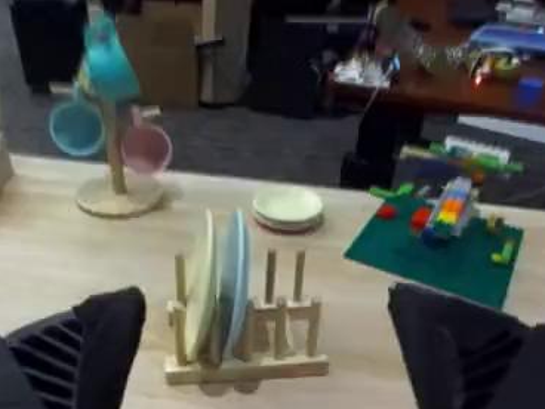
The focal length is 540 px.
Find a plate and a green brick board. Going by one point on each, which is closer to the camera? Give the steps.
Plate: at (236, 260), depth: about 37.7 cm
Green brick board: at (453, 267), depth: about 55.8 cm
Comparison: 37.7 < 55.8
Closer: plate
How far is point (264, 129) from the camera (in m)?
3.065
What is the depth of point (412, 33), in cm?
133.8
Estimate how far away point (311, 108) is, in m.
3.229
